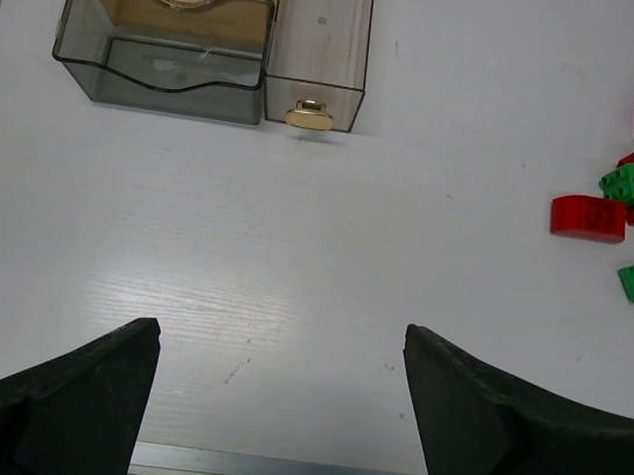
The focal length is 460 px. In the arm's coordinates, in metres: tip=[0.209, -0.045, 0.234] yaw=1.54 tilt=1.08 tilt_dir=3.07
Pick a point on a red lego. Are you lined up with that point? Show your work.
Red lego: at (581, 216)
Spot straight below the gripper: (270, 354)
Gap right in the picture ≈ 0.260 m
Gap up in the picture ≈ 0.118 m
Picture right, in the arm's axes = (cos(yaw), sin(yaw)) = (cos(1.54), sin(1.54)) = (0.031, 1.000)
Picture up, in the arm's axes = (-sin(yaw), cos(yaw)) = (-1.000, 0.031)
Move = gap right × picture right + gap up × picture up = 0.260 × (0.031, 1.000) + 0.118 × (-1.000, 0.031) = (-0.110, 0.264) m
Target = tip + move = (0.209, -0.045) + (-0.110, 0.264) = (0.099, 0.219) m
Distance to move = √((-0.110)² + 0.264²) = 0.286 m
Lined up (within 0.02 m)? 0.286 ≥ 0.02, so no
